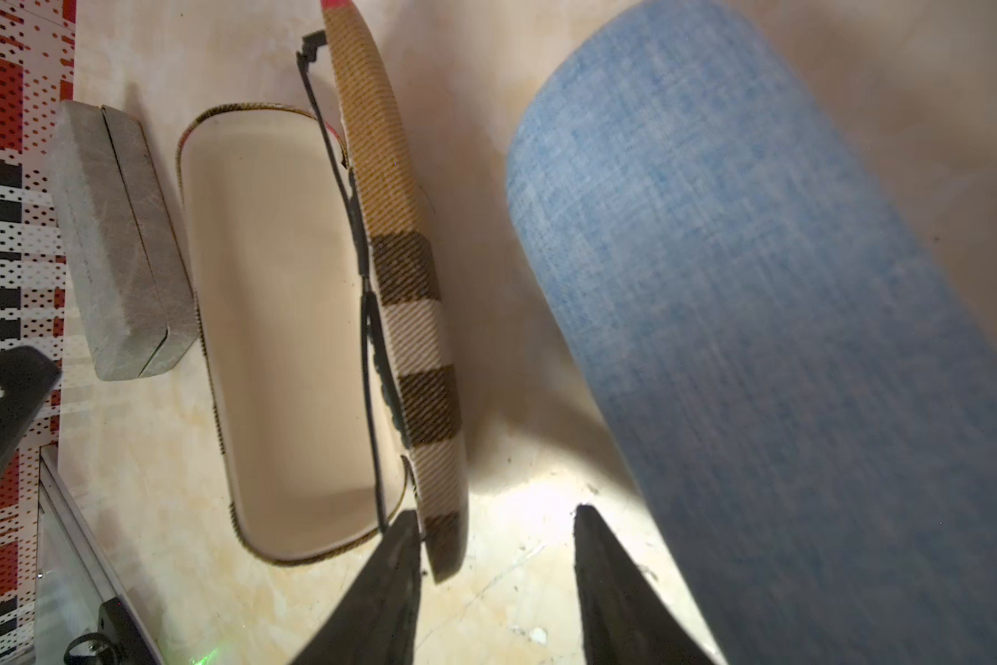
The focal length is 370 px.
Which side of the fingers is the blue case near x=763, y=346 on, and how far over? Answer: Right: 48 mm.
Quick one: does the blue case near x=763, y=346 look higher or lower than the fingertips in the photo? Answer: Higher.
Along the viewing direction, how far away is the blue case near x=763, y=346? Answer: Approximately 66 mm.
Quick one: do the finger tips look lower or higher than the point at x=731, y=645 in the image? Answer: Higher.
